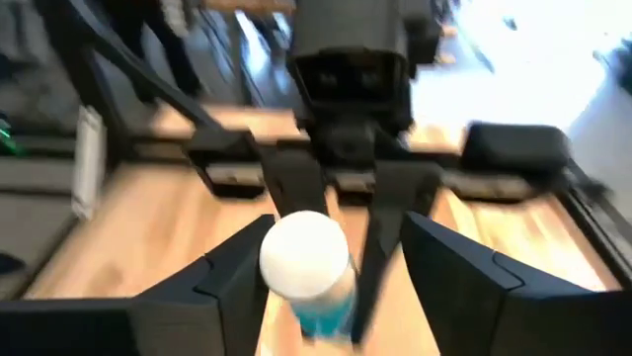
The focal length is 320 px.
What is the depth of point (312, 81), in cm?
14.8
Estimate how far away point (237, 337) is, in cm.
6.9
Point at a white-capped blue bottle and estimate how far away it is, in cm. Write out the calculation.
Position in the image: (306, 262)
Endpoints: (262, 274), (355, 274)
Span in pixels = 355 - 262 = 93 px
Real span ≈ 2.5 cm
Depth = focal length · real span / span in pixels = 320 · 2.5 / 93 = 8.6 cm
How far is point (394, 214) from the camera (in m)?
0.131
